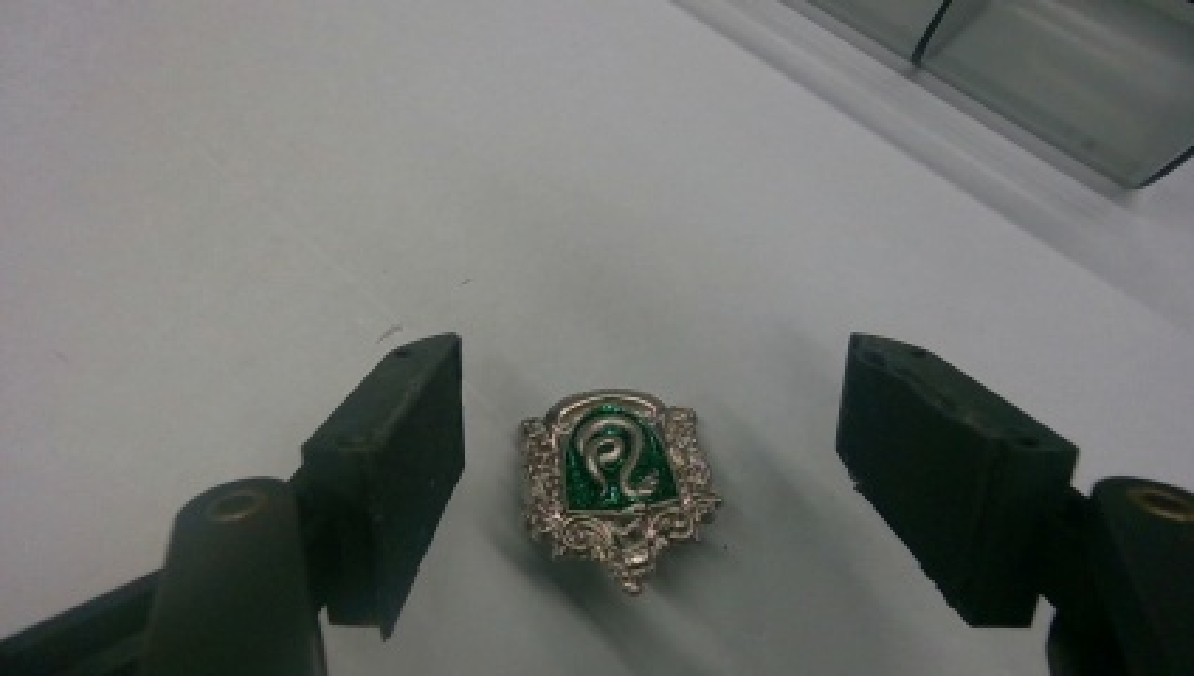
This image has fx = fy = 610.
- Tell me how wide the silver crest badge seen at (615, 483) is. In cm, please. Just the number.
= 3.4
- Tell me the distance between the silver crest badge seen at (615, 483) and the compartment box seen at (1040, 71). In cm, please. Just the number.
= 16.0
